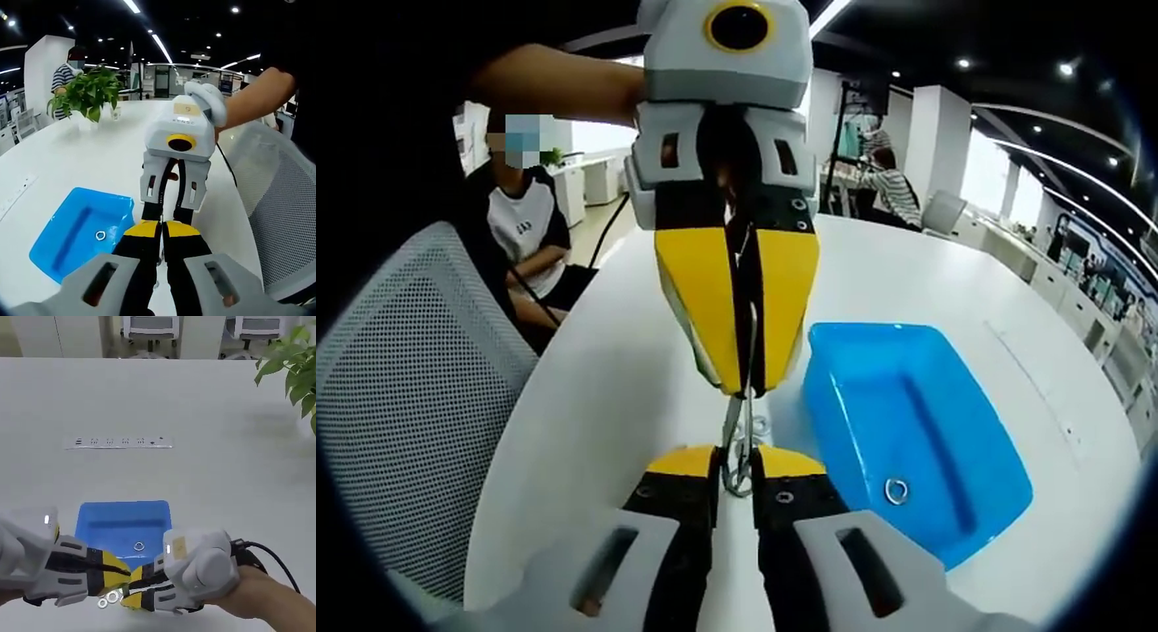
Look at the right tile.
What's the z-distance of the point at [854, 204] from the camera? 202.7 centimetres
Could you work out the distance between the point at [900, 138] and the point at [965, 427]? 470.8 centimetres
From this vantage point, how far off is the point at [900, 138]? 303.3 centimetres
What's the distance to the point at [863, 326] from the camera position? 18.6 centimetres
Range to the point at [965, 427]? 13.9 centimetres
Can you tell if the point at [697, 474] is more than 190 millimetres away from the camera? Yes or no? no
